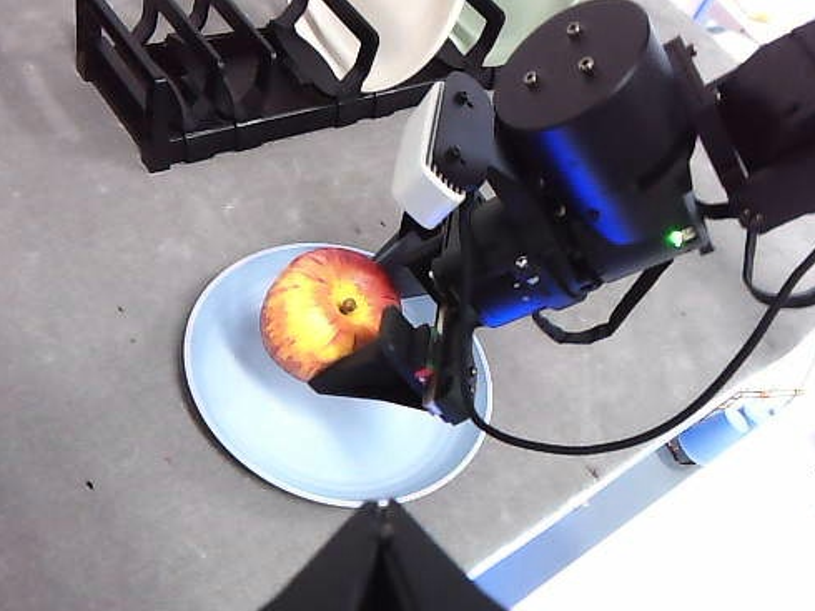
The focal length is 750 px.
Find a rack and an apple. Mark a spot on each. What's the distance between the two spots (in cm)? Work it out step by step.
Rack: pixel (195, 95), depth ≈ 57.4 cm
Apple: pixel (321, 312), depth ≈ 40.2 cm
Offset in the image plane ≈ 20.8 cm
Depth offset = 57.4 - 40.2 = 17.2 cm
Distance = sqrt(offset in the image plane^2 + depth offset^2) = sqrt(20.8^2 + 17.2^2) = 27.0 cm
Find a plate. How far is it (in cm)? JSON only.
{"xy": [331, 450], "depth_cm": 46.0}
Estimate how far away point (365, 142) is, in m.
0.638
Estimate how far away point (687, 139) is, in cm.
30.7
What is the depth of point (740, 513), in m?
0.646
